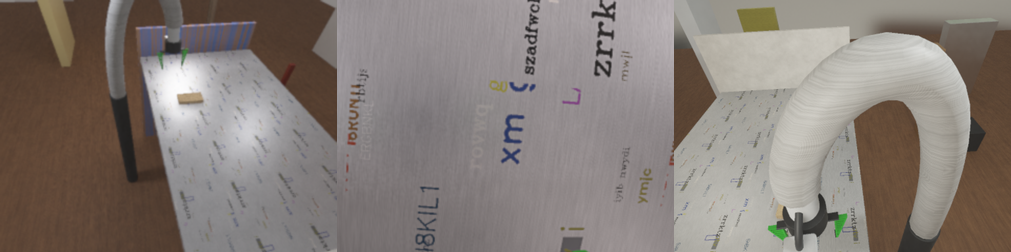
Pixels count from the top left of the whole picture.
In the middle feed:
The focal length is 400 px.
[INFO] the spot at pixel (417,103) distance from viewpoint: 0.217 m
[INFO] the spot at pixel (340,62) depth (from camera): 0.206 m
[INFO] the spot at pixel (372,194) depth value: 0.221 m
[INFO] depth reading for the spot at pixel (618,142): 0.243 m
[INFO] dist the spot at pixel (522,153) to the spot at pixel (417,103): 0.066 m
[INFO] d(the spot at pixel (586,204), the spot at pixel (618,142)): 0.043 m
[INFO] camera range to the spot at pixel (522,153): 0.233 m
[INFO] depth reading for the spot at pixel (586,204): 0.246 m
